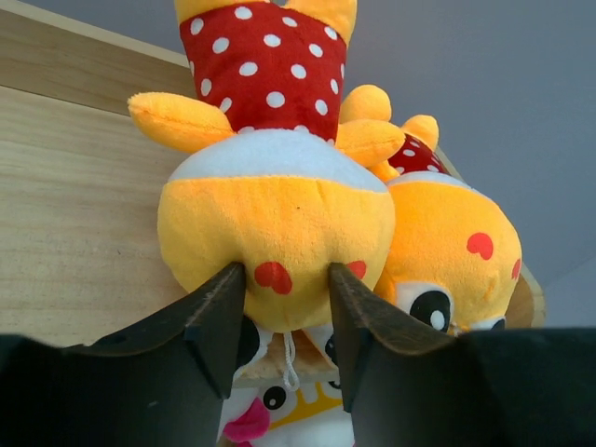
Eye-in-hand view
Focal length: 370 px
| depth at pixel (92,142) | 0.233 meters |
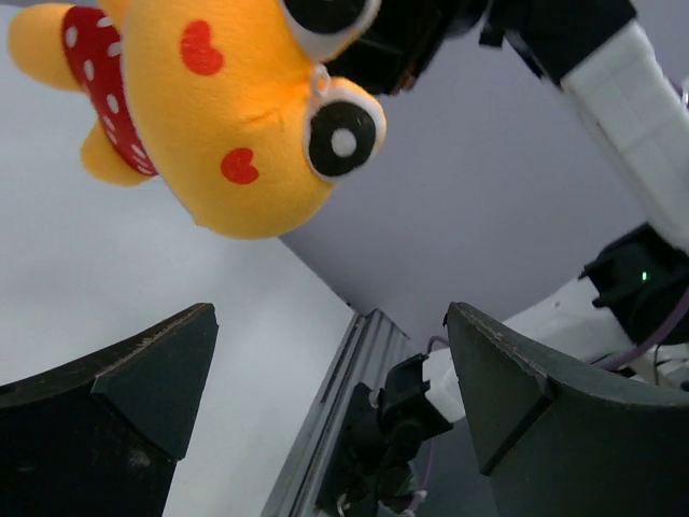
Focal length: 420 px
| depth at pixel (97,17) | 0.178 meters |
